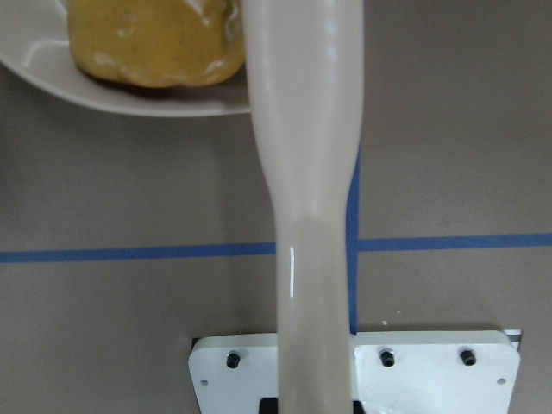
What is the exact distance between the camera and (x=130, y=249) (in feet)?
0.977

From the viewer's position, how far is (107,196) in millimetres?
280

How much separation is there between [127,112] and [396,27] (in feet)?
0.498

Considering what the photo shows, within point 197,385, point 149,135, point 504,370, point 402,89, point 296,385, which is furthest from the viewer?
point 197,385

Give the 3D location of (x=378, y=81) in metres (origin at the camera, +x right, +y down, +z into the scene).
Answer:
(0.059, -0.073, 0.234)

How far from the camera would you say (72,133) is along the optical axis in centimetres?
26.1

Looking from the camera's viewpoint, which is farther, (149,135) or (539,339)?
(539,339)

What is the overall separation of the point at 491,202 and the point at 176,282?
231mm

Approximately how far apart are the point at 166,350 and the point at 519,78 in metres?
0.324

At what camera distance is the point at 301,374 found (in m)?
0.124

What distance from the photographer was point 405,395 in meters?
0.324

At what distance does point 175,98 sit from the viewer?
0.209 metres

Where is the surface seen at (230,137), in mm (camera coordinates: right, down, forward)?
(-30, -44, 255)

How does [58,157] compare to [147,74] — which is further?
[58,157]

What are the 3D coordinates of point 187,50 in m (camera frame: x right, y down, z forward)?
(-0.041, -0.072, 0.185)

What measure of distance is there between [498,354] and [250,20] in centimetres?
29.8

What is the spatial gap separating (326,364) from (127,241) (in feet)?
0.701

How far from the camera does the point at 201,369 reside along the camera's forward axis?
32.8cm

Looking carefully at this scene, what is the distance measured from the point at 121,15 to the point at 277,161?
4.41 inches

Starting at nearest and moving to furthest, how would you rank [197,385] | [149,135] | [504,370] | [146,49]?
[146,49]
[149,135]
[504,370]
[197,385]

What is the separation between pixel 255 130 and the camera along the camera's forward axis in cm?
13.7

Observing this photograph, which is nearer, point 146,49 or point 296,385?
point 296,385

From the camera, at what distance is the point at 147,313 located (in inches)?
12.71
